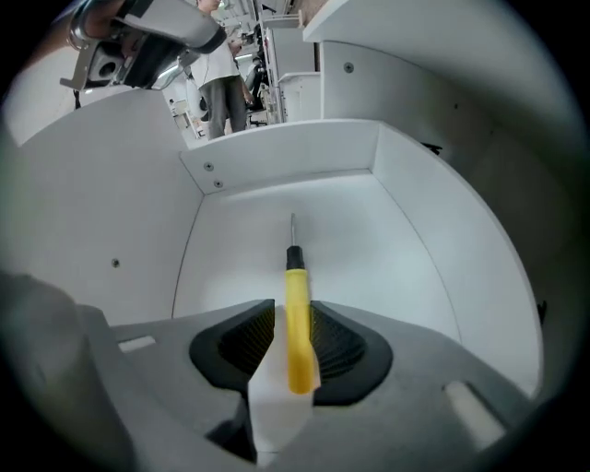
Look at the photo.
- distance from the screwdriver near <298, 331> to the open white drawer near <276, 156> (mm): 204
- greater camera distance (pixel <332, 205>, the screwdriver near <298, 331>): pixel <332, 205>
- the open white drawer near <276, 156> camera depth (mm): 175
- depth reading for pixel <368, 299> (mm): 112
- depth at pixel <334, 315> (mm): 81
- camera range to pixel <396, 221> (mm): 150
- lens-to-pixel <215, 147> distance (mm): 150
